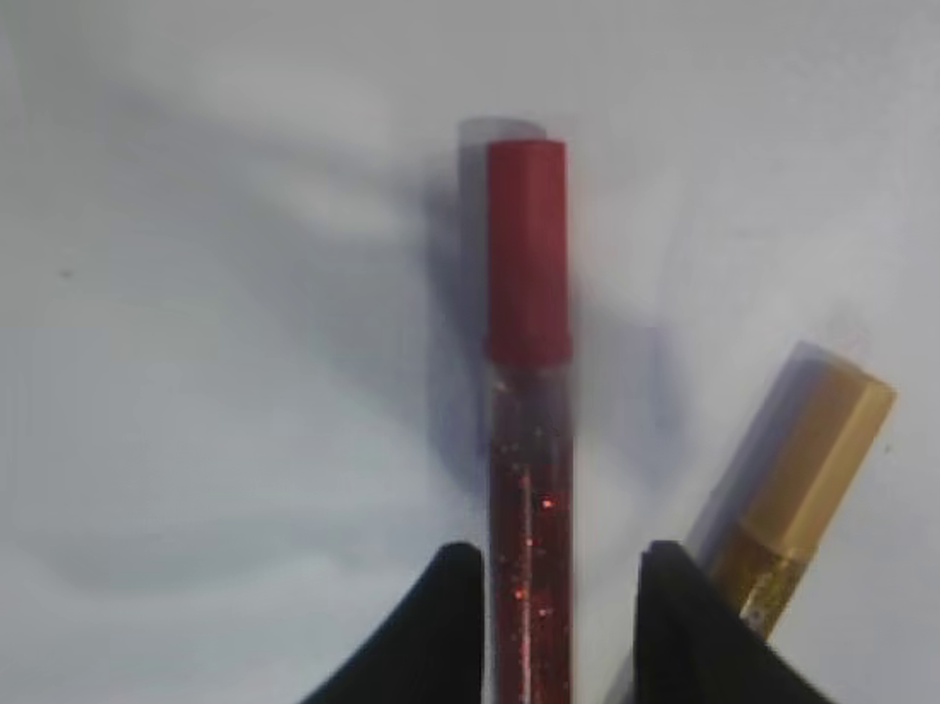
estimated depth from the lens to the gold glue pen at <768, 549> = 0.141 m.
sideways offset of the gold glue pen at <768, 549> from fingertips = 0.034 m right.
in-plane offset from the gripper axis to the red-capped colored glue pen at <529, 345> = 0.005 m left, 0.036 m up.
